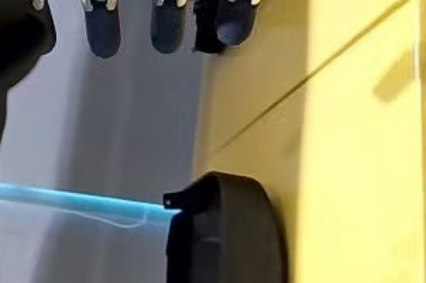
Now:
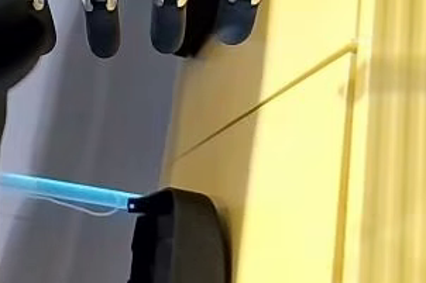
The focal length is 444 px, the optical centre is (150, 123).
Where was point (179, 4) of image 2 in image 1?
on the gripper
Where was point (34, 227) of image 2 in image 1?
[62, 240]
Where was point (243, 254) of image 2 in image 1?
[300, 236]
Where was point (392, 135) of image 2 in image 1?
out of view
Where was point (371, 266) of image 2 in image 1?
out of view
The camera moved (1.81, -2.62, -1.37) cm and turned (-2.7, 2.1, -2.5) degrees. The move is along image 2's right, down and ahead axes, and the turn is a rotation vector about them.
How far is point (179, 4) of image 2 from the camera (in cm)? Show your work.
In image 1: it moves with the camera, so can't triangulate
Depth: about 16.8 cm
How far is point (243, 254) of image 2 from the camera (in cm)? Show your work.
In image 1: (300, 236)
Lens distortion: small
Without the rotation = (300, 236) rotated by (2.7, -2.1, 2.5) degrees = (276, 219)
Shift in y = 219 - 254 = -35 px
Pixels from centre = 219 - 123 = 96 px
Depth = (focal length * move down - pixels from centre * move ahead) / shift = (444 * (-2.62) - 96 * (-1.37)) / (-35) = (-1163.28 - (-131.52)) / (-35) = -1031.76 / (-35) = 29.5 cm
